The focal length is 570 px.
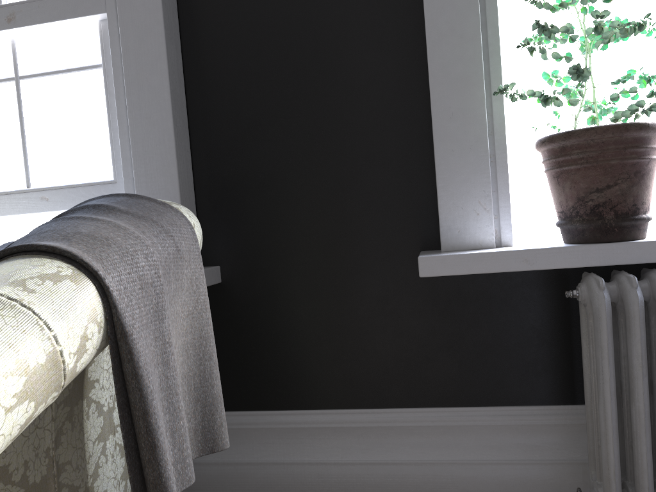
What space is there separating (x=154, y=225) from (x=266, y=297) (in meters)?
1.15

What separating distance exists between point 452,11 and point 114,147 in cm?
135

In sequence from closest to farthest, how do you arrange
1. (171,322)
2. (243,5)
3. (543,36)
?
(171,322) < (543,36) < (243,5)

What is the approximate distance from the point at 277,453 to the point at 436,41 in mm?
1623

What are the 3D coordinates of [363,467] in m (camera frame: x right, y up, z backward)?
(0.13, -0.80, -2.15)

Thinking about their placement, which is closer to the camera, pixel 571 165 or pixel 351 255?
pixel 571 165

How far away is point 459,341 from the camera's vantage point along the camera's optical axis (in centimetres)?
208

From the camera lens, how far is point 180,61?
2.19m

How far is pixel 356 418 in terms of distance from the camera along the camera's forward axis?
2.16 metres

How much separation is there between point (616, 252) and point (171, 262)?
51.4 inches

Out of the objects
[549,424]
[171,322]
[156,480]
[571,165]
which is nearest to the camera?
[156,480]

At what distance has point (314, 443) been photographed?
7.18ft

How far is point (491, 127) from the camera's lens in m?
1.93

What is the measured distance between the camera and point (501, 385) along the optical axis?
6.77 ft

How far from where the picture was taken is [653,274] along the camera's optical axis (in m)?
1.67

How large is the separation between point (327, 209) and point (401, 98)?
1.59 ft

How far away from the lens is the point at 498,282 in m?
2.04

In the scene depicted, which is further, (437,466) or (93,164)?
(93,164)

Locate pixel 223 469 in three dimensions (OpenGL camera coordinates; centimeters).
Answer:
(-41, -84, -225)

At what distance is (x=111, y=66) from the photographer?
2.21m

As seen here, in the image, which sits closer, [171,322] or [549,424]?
[171,322]

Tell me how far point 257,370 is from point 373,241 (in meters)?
0.68

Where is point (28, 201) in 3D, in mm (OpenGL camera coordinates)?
(-1221, 228, -2315)
